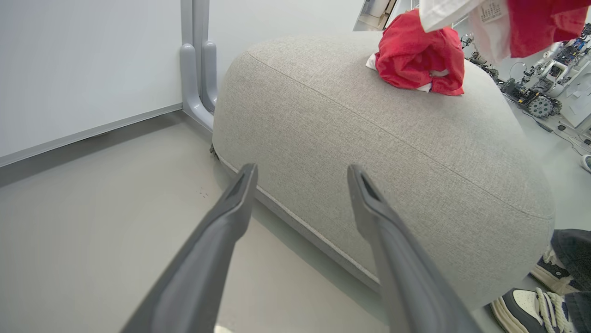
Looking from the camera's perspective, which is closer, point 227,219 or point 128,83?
point 227,219

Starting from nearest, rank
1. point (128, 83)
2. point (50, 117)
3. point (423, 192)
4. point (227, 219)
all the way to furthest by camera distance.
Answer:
1. point (227, 219)
2. point (423, 192)
3. point (50, 117)
4. point (128, 83)

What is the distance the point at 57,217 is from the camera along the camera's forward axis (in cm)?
39.4

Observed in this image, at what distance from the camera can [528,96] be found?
2263 millimetres

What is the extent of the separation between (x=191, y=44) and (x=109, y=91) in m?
0.216

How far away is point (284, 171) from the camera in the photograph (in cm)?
37.0

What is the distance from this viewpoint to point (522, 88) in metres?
2.373

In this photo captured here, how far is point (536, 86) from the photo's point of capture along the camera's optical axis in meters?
2.249

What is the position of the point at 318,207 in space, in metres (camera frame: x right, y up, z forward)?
(0.034, -0.078, 0.361)

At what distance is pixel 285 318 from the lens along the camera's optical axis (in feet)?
1.263

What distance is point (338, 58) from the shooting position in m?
0.374

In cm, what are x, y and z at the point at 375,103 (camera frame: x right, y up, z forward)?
(10.8, 7.5, 31.3)

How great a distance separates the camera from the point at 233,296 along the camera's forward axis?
1.275 feet

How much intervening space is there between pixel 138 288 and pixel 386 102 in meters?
0.484

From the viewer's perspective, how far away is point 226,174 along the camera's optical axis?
58.7cm

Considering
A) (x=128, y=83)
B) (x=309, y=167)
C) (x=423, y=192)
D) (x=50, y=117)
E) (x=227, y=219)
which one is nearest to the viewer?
(x=227, y=219)

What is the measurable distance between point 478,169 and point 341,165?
0.539 feet

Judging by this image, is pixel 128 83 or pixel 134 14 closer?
pixel 134 14

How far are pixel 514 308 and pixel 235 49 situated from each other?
0.955m

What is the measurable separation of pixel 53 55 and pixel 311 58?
17.14 inches

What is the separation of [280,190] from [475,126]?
31.1 cm

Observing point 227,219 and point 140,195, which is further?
point 140,195

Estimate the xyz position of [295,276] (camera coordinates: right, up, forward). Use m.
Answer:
(-0.003, -0.234, 0.443)
